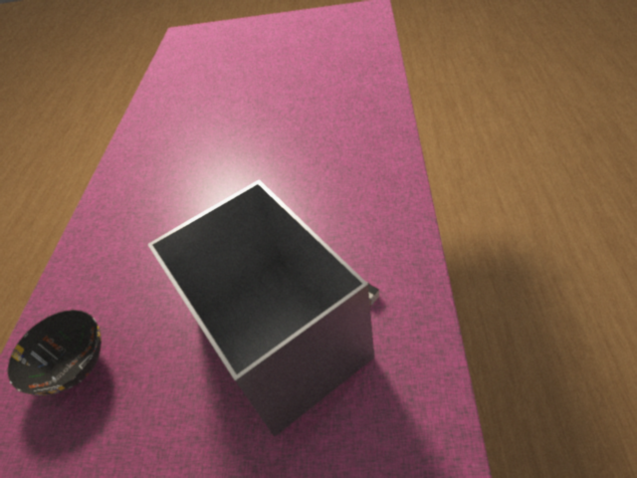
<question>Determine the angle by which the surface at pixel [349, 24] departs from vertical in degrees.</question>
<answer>90°</answer>
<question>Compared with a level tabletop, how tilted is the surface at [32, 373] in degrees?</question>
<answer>56°</answer>
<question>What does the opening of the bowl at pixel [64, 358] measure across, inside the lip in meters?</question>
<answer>0.121 meters</answer>
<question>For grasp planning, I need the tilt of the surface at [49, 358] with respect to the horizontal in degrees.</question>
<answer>50°</answer>
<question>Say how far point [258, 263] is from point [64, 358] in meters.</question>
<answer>0.313 meters</answer>
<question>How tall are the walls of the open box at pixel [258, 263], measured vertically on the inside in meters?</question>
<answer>0.170 meters</answer>
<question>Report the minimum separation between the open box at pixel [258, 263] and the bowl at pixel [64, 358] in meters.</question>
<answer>0.121 meters</answer>
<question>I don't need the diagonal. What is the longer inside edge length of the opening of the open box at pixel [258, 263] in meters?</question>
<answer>0.216 meters</answer>
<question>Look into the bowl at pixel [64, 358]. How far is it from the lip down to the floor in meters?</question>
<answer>0.050 meters</answer>
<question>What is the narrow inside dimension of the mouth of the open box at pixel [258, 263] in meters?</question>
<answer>0.155 meters</answer>
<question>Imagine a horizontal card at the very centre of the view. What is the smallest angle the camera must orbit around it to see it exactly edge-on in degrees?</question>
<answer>49°</answer>
